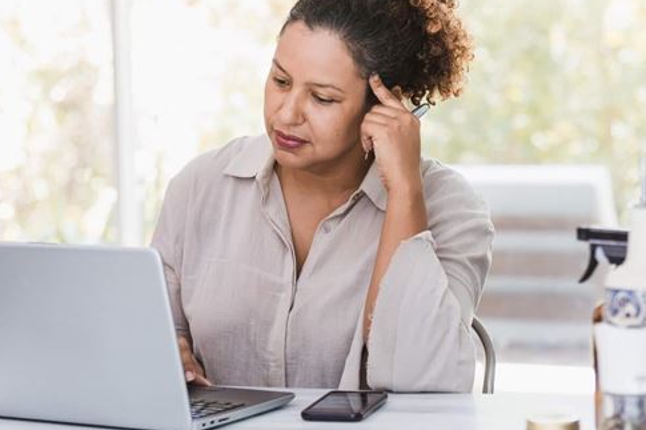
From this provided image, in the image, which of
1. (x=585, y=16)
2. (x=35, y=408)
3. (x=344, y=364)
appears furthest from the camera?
(x=585, y=16)

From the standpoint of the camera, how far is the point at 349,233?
239 centimetres

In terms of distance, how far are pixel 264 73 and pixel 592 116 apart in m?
1.07

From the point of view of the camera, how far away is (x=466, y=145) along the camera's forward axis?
4512mm

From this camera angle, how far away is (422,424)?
1888 mm

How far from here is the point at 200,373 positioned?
7.30 ft

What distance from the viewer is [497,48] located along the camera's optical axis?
4465 millimetres

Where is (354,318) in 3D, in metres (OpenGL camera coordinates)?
(0.05, -0.17, -2.32)

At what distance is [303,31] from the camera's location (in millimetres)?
2363

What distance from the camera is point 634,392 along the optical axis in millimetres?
1413

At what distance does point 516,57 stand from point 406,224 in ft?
7.50

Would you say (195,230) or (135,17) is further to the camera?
(135,17)

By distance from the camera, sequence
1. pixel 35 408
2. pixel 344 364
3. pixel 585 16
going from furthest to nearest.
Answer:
pixel 585 16
pixel 344 364
pixel 35 408

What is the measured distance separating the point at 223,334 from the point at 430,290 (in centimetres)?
39

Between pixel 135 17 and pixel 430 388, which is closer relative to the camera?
pixel 430 388

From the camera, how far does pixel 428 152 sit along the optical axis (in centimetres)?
458

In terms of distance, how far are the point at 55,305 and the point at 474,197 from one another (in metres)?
0.85

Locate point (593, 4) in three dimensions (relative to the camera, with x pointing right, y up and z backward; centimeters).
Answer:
(83, 64, -438)

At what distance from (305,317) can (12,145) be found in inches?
116

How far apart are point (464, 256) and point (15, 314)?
2.52ft

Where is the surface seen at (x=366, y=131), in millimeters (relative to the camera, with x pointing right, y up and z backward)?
(72, 137, -2341)

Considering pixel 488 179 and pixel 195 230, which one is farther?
pixel 488 179

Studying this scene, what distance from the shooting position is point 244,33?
4.70 m
